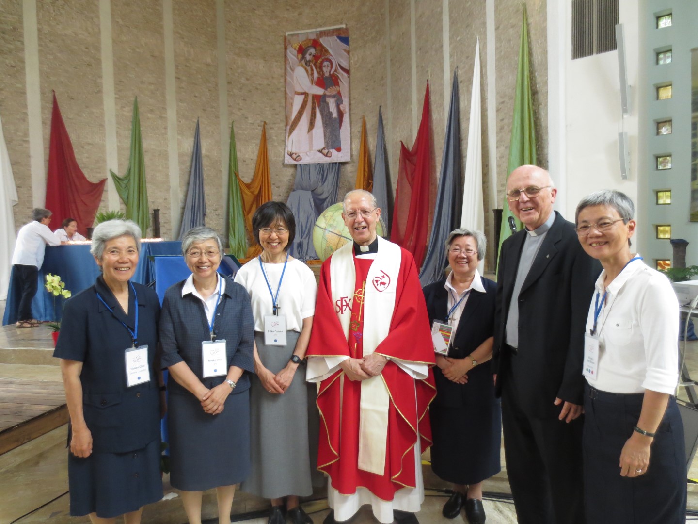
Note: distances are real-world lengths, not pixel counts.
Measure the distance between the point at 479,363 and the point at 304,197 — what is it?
34.2ft

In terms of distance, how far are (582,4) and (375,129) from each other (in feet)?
24.9

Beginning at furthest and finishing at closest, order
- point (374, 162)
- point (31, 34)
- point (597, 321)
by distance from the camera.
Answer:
point (374, 162), point (31, 34), point (597, 321)

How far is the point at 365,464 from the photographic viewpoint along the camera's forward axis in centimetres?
228

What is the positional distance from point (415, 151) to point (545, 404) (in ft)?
28.3

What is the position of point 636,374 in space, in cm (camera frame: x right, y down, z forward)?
(94, 37, 148)

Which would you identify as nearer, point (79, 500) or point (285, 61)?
point (79, 500)

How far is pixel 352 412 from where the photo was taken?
2295mm

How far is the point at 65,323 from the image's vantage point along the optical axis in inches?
71.2

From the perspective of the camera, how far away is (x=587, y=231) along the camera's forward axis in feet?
5.14

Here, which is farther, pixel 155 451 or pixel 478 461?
pixel 478 461

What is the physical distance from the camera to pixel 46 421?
3096 mm

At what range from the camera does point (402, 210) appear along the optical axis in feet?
35.1

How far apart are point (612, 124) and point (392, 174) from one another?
7.03 m

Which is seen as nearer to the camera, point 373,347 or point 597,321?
point 597,321

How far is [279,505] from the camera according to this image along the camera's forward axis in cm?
242

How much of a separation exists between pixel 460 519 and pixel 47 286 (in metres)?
3.93

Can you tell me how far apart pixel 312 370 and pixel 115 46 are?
11186mm

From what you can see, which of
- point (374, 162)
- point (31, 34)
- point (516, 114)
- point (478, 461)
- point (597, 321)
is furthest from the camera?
point (374, 162)

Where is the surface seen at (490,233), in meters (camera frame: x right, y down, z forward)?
(2.33, -0.47, 7.40)

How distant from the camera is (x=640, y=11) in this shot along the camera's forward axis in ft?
15.4

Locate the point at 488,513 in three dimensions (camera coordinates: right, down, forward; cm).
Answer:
(79, 142, 254)

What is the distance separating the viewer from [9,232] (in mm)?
8508
